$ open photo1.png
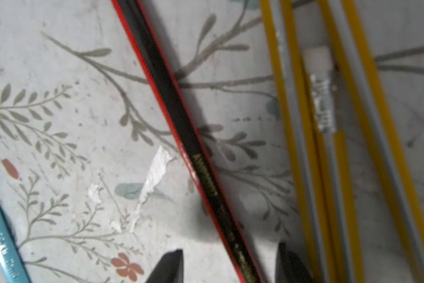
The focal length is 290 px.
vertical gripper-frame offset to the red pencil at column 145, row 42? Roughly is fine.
up 7 cm

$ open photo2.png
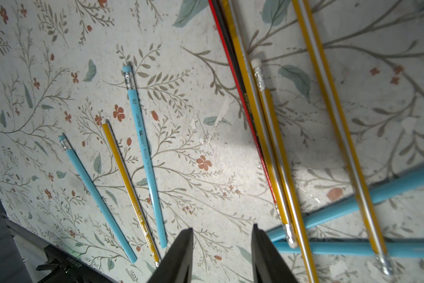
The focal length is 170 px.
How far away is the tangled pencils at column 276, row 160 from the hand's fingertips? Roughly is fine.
about 6 cm

